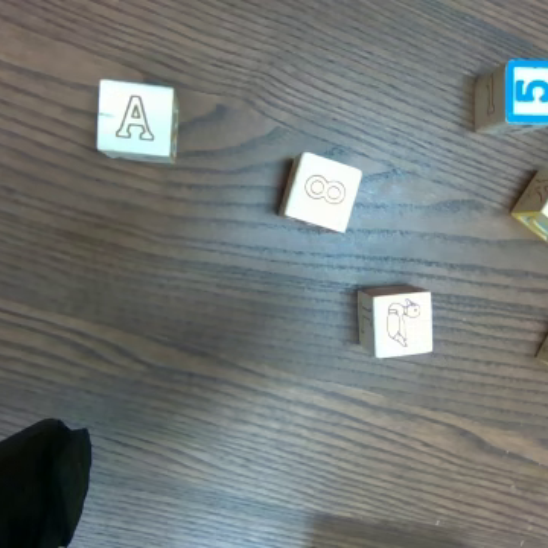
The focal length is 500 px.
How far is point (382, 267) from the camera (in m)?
0.267
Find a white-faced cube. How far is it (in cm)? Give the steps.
Pixel: (139, 105)
Edge pixels: (97, 118), (176, 124)
Size in the image = √((176 - 97)² + (124 - 118)²) = 79 px
Physical size ≈ 3.2 cm
Distance from the camera = focal length · physical size / size in the image = 500 · 3.2 / 79 = 20.3 cm
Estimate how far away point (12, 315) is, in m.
0.234
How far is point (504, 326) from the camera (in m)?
0.284
